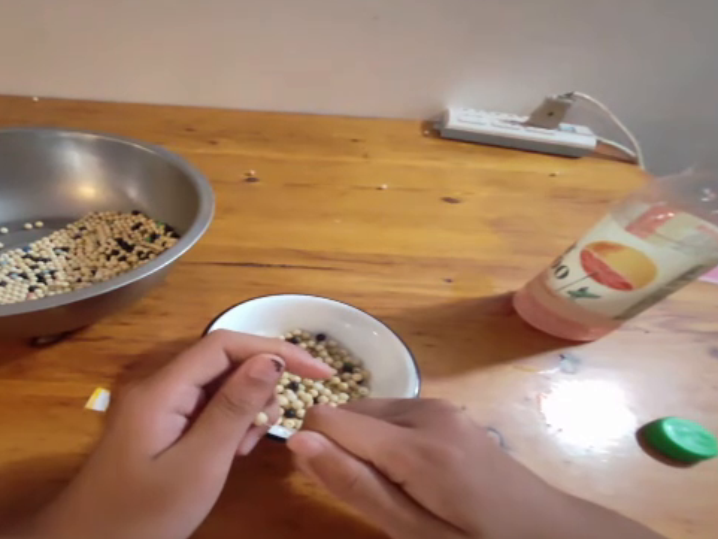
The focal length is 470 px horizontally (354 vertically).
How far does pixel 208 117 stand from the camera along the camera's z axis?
1.904ft

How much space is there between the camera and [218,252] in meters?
0.35

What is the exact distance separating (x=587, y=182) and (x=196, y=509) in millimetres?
591

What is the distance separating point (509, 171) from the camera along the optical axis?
1.951 ft

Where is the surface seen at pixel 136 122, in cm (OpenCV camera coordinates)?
(-26.2, -23.8, 52.2)

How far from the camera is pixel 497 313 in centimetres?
37.9

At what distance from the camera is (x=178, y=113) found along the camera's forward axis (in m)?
0.57

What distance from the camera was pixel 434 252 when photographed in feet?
1.40

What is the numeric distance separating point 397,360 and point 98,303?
0.634 feet

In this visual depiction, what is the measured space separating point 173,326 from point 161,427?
15.3cm

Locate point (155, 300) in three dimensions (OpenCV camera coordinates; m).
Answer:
(-0.136, 0.028, 0.295)

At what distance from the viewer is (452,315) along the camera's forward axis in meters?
0.36

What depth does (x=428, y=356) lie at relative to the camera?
32.5 cm

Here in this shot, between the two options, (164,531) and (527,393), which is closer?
(164,531)

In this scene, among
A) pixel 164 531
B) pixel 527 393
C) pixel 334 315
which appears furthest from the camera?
pixel 527 393

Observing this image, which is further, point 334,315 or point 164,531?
point 334,315

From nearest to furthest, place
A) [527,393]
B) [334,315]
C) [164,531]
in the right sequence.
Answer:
[164,531] < [334,315] < [527,393]

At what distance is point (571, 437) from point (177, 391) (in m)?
0.24

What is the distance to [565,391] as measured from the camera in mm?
332

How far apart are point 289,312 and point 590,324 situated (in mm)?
204

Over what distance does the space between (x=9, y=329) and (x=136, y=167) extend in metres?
0.17

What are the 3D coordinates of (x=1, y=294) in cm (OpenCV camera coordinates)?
(-23.1, 2.1, 25.7)
